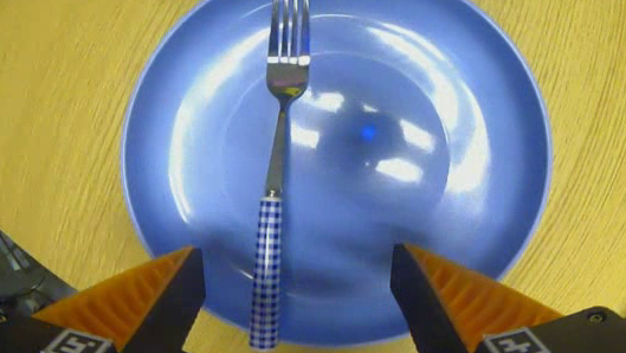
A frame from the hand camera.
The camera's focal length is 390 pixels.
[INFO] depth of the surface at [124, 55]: 0.189 metres
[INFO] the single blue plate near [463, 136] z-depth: 0.177 metres
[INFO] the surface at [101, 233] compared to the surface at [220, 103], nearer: the surface at [220, 103]
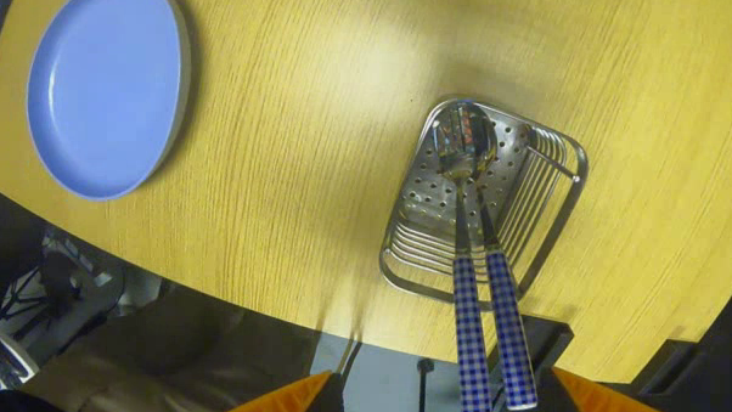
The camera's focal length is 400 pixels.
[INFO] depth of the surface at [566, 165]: 0.253 metres
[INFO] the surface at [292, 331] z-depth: 0.653 metres
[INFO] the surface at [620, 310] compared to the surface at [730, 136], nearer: the surface at [730, 136]
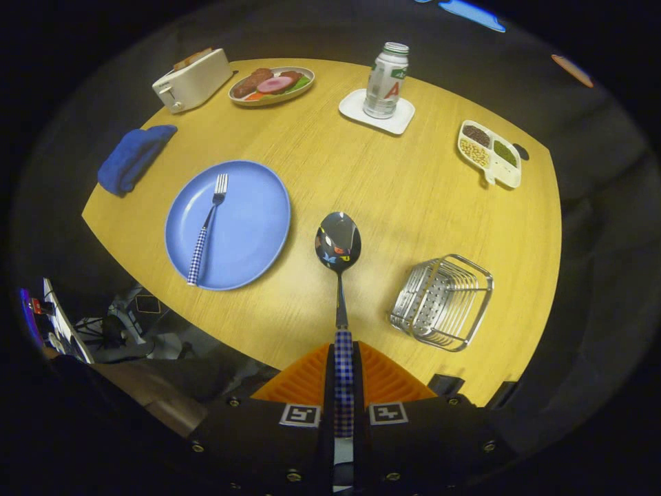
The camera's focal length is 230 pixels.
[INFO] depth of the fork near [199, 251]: 0.277 metres
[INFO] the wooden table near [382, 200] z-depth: 0.327 metres
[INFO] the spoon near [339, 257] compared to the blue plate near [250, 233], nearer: the spoon
